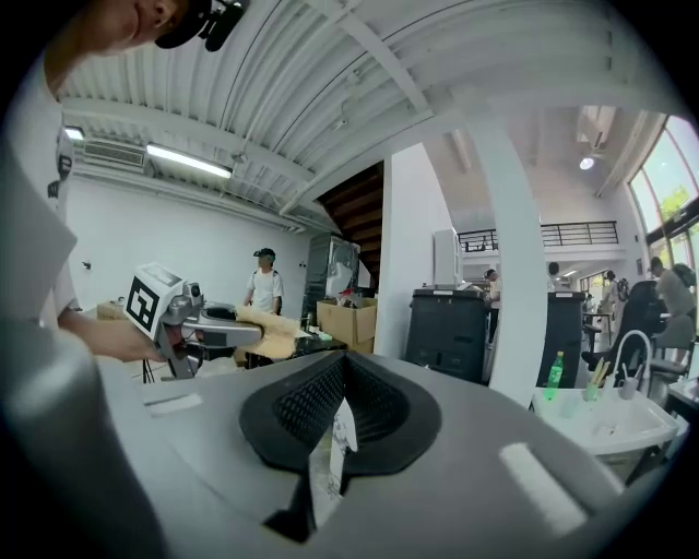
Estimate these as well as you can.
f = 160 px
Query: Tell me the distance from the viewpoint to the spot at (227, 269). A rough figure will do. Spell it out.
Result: nine feet
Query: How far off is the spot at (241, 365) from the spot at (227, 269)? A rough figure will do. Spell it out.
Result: six feet
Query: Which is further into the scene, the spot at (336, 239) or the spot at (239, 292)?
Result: the spot at (239, 292)
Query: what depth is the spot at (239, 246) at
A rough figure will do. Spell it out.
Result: nine feet
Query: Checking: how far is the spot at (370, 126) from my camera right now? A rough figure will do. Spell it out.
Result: four feet
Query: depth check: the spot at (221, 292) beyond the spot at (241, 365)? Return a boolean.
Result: true
